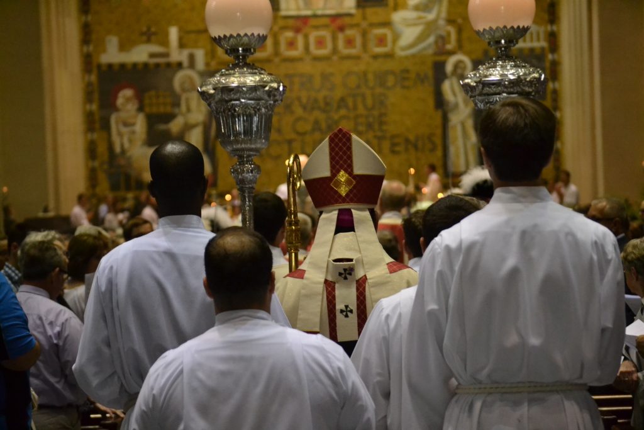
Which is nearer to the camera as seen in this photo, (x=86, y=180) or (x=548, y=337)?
(x=548, y=337)

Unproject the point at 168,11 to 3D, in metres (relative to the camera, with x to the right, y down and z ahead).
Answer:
(-3.28, -4.37, 42.97)

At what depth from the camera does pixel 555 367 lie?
5785 mm

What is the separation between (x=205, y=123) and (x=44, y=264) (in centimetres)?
3235

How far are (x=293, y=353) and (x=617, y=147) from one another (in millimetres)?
33731

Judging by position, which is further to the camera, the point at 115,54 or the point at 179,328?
the point at 115,54

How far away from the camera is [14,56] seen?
41812 millimetres

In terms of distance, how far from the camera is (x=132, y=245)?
693 centimetres

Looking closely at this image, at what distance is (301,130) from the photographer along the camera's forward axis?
139 ft

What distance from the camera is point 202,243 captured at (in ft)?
23.0

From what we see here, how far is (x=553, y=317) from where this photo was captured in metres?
5.82

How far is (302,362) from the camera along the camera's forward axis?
535cm

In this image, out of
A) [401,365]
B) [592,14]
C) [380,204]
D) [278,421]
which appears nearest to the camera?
[278,421]

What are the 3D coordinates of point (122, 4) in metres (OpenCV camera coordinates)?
(-4.29, -4.51, 43.06)

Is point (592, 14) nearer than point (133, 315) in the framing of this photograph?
No

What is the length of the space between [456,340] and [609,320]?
1.49ft

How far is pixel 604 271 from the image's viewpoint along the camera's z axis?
5922 millimetres

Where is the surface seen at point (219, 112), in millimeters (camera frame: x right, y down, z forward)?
(-481, -482, 9430)

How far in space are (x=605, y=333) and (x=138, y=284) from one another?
1.73m

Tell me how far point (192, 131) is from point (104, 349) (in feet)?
117

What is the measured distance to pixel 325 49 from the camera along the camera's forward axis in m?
42.7

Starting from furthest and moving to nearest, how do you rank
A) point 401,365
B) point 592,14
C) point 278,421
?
point 592,14 → point 401,365 → point 278,421

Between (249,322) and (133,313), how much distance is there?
1457 millimetres
